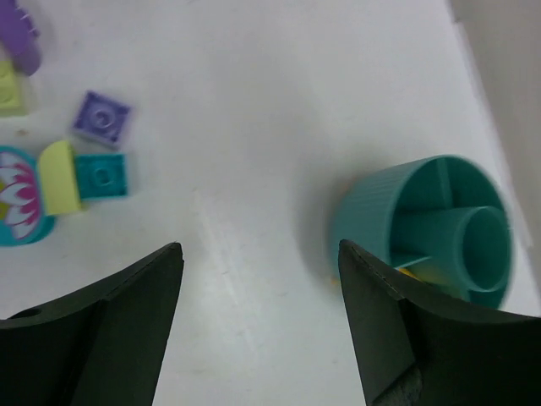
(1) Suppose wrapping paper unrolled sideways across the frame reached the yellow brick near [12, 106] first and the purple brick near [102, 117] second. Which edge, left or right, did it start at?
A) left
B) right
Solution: A
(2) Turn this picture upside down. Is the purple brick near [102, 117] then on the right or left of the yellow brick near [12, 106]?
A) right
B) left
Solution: B
